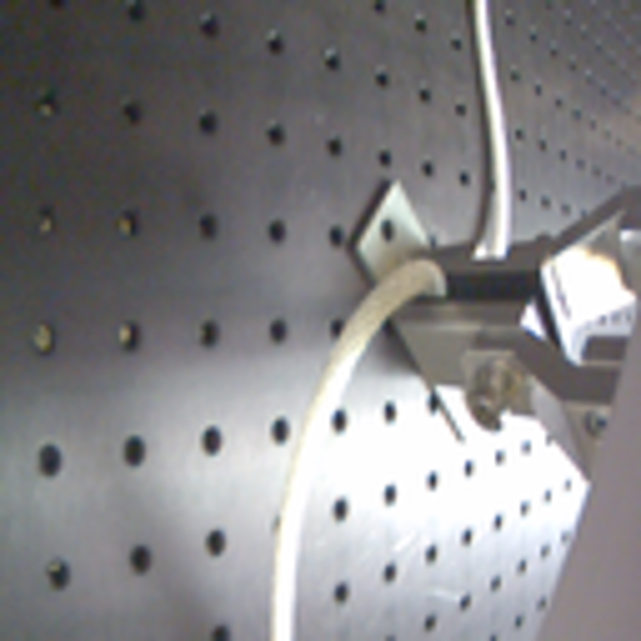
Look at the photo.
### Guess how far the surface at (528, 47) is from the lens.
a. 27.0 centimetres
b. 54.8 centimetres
a.

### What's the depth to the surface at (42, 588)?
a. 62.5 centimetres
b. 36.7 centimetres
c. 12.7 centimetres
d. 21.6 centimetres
c.

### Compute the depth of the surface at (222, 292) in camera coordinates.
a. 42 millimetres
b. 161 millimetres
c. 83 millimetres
b.

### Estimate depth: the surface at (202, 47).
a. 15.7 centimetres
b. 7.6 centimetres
a.

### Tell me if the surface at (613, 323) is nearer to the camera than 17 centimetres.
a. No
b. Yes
a.

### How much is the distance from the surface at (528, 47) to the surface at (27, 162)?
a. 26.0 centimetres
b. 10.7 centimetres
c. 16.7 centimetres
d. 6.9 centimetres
a.

